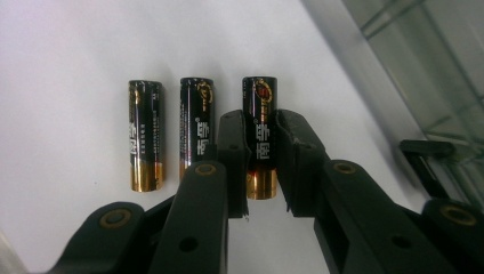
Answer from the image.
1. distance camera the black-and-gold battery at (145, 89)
10.4 centimetres.
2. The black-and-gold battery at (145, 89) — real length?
4.8 centimetres.
